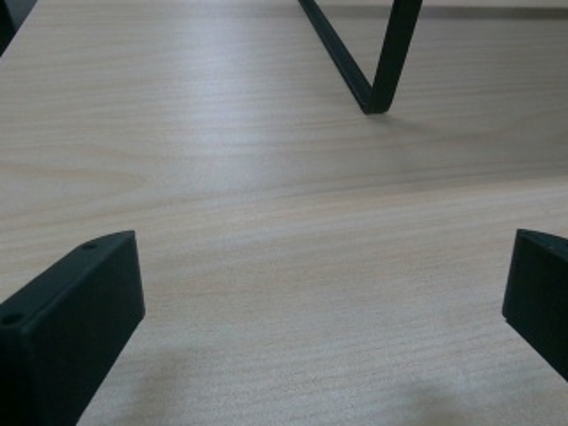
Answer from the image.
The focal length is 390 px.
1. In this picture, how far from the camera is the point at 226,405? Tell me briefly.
The point at 226,405 is at a depth of 13.6 centimeters.
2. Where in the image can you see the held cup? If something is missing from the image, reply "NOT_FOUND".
NOT_FOUND
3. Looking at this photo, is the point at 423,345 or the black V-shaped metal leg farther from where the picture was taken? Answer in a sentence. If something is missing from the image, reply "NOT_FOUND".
In this photo, of the point at 423,345 and the black V-shaped metal leg, the more distant one is the black V-shaped metal leg.
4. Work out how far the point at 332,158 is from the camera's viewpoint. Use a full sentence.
The distance from the camera to the point at 332,158 comes out to 23.7 centimeters.
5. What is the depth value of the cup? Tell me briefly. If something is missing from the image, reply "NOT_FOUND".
NOT_FOUND
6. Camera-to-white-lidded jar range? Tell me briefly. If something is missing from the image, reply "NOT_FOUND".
NOT_FOUND
